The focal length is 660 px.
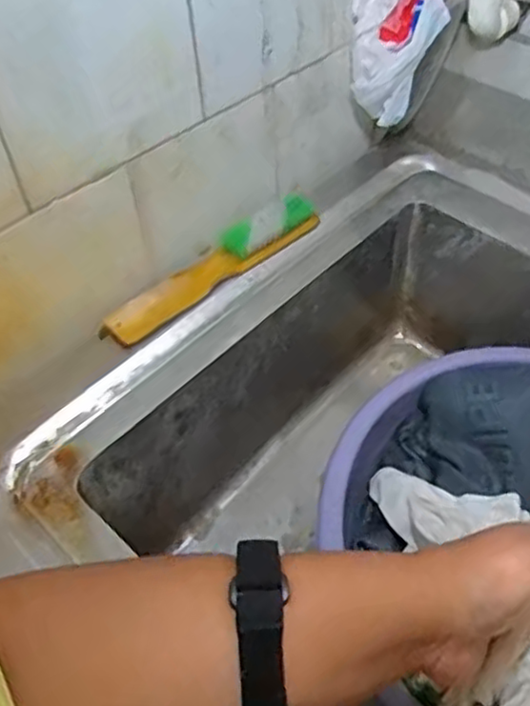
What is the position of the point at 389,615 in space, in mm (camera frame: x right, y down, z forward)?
(61, 125, 329)

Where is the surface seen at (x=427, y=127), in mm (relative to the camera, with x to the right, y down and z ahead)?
(172, -239, 665)

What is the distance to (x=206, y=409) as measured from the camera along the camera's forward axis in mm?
560

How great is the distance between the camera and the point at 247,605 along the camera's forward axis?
32.6cm

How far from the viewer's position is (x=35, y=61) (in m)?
0.40

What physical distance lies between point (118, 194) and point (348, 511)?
307 mm

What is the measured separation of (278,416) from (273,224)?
194 mm

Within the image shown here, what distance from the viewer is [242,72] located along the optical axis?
0.51 metres

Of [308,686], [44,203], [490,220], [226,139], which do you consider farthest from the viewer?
[490,220]

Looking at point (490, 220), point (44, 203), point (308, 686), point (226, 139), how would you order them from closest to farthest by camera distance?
point (308, 686)
point (44, 203)
point (226, 139)
point (490, 220)

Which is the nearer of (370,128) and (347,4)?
(347,4)

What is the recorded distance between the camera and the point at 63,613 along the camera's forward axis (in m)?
0.33

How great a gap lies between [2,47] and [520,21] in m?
0.45

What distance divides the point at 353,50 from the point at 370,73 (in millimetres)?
25

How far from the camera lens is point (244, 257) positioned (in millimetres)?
557

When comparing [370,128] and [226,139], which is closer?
[226,139]

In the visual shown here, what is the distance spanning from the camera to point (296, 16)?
513 millimetres

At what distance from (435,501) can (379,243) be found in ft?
0.83

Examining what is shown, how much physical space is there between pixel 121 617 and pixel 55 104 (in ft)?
1.00

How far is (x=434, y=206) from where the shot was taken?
2.038 ft

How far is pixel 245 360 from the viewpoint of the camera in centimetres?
55.7

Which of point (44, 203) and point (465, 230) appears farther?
point (465, 230)

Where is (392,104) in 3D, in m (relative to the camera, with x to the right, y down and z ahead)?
(0.118, -0.231, 0.583)
